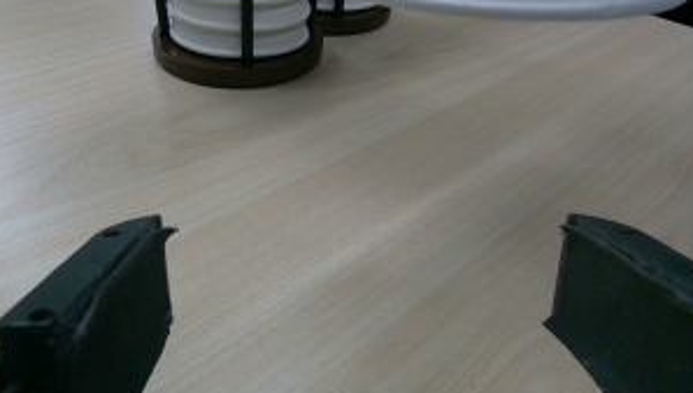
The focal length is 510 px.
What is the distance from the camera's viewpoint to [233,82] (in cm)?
28.5

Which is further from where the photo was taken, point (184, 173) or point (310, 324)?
point (184, 173)

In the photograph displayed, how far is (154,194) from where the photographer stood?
21.2 centimetres

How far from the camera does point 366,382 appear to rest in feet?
0.509

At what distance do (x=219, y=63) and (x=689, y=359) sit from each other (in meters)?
0.263

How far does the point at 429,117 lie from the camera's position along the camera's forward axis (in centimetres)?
28.5

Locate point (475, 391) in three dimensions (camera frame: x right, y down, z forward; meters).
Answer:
(0.040, 0.061, 0.157)

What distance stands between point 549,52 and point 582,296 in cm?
32.4

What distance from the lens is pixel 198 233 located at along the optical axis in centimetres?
19.7

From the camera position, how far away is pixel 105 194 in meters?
0.209

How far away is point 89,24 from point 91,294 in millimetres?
336

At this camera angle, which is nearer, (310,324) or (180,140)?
(310,324)

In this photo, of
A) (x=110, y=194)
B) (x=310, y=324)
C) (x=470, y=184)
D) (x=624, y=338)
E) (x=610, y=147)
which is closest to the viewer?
(x=624, y=338)

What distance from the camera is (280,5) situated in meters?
0.279

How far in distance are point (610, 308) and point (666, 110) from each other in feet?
0.949

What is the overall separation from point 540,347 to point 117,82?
0.832 ft

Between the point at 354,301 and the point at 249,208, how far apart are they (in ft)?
0.208

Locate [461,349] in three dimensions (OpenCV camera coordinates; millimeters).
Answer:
(38, 51, 168)

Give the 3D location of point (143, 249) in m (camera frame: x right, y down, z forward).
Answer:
(-0.034, 0.009, 0.083)

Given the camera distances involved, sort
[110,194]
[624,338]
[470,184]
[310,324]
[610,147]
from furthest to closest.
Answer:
[610,147]
[470,184]
[110,194]
[310,324]
[624,338]

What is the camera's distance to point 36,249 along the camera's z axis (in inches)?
7.15

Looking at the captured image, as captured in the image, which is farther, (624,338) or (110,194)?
(110,194)

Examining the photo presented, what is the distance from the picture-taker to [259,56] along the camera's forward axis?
0.290 m
